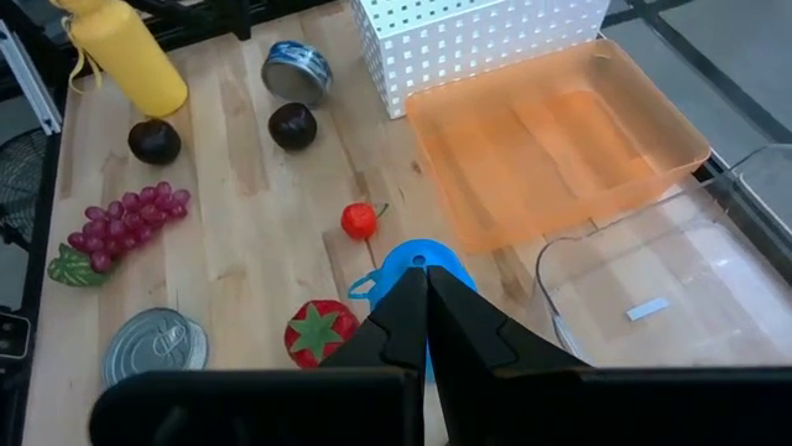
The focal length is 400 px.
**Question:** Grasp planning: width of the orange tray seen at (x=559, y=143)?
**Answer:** 25.9 centimeters.

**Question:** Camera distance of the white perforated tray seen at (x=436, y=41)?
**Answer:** 43.5 centimeters.

